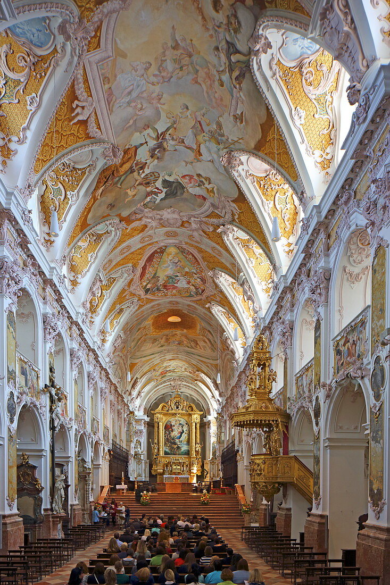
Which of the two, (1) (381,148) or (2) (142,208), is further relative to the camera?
(2) (142,208)

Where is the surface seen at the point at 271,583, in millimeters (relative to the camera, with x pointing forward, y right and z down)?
(13516, 1641, 6238)

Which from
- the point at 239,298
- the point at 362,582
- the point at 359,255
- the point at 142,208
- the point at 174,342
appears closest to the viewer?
the point at 362,582

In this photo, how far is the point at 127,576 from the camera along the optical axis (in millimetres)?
9812

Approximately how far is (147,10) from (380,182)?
291 inches

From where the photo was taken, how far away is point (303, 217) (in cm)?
1808

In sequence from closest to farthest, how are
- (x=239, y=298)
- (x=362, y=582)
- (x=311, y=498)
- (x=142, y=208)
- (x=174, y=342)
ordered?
(x=362, y=582), (x=311, y=498), (x=142, y=208), (x=239, y=298), (x=174, y=342)

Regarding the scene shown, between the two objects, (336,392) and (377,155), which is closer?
(377,155)

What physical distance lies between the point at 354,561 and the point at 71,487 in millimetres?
12750

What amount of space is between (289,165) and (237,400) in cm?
2108

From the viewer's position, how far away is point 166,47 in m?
16.0

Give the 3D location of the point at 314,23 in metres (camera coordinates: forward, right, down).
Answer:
(11.88, 2.24, -5.07)

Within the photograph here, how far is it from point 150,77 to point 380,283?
9481 mm

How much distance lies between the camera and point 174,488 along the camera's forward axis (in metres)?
38.0

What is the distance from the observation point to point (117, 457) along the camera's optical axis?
132ft

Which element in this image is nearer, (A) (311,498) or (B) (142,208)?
(A) (311,498)

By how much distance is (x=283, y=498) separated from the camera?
763 inches

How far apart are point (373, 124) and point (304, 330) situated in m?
9.11

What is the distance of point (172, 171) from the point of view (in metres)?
22.3

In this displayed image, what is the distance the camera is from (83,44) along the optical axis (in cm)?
1462

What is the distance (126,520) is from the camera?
92.0ft

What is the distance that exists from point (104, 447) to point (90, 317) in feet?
28.9

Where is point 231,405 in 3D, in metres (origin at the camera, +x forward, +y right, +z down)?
(39.44, 2.26, 7.06)
